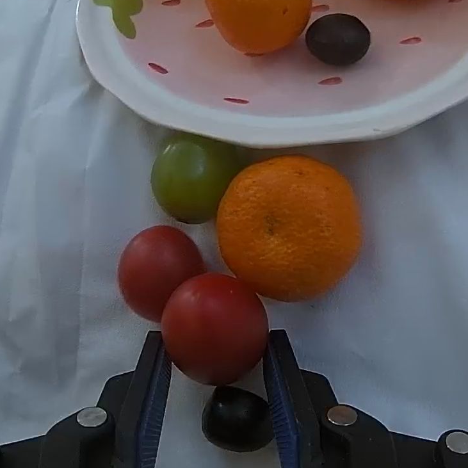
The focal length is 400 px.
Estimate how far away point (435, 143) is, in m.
0.115
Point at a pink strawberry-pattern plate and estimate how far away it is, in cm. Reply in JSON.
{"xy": [152, 43], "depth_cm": 15.8}
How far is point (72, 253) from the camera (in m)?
0.153
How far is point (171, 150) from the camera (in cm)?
13.0
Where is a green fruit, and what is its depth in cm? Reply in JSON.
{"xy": [191, 173], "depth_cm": 12.6}
